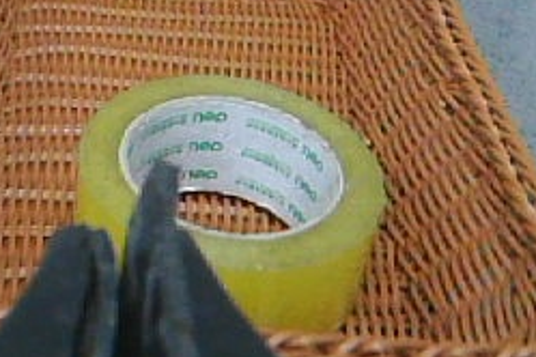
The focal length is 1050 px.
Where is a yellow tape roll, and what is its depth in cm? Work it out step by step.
Location: (244, 138)
Opposite edges: (97, 112), (366, 257)
Span in the image = √((366 - 97)² + (257 - 112)²) = 306 px
Physical span ≈ 11.1 cm
Depth = focal length · physical span / span in the image = 1050 · 11.1 / 306 = 38.1 cm
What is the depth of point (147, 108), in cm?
40.3
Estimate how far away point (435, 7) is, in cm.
48.6
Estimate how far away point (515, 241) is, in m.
0.373
